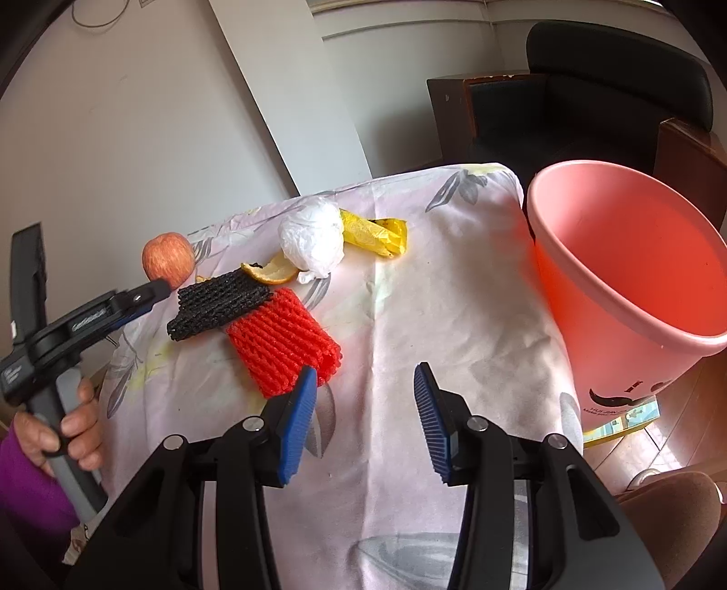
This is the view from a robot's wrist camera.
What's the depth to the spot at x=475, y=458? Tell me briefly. I'd say 6.5 centimeters.
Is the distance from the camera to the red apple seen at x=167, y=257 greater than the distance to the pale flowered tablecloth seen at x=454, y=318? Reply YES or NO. YES
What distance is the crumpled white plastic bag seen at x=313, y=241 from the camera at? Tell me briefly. About 21.4 centimeters from the camera.
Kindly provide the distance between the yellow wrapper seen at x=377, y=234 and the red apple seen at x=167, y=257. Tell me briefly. I'd say 28.0 centimeters.
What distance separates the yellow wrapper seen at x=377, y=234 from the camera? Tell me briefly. Around 22.1 centimeters.
